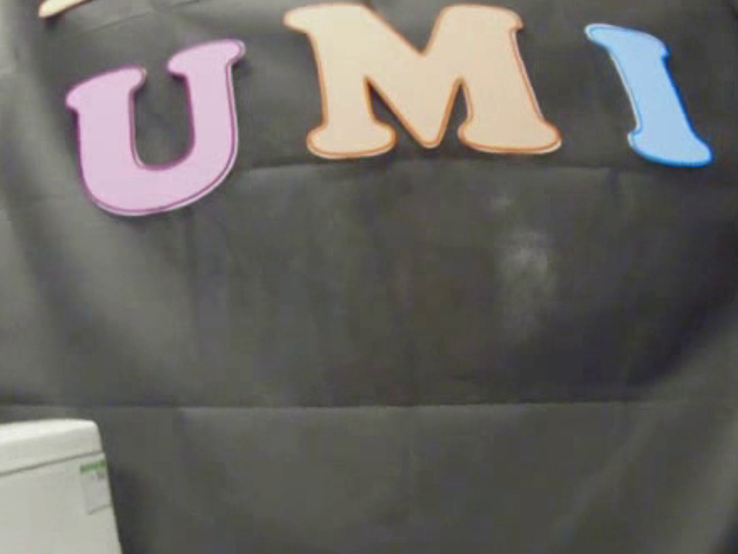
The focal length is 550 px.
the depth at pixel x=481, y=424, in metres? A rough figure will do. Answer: roughly 0.67 m
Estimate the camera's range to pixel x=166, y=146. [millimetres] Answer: roughly 753 mm
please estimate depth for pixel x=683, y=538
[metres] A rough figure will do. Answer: roughly 0.62 m
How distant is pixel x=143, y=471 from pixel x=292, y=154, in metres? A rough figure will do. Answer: roughly 0.54 m
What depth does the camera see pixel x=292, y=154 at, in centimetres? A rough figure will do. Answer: roughly 72 cm
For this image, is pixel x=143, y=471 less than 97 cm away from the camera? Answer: yes
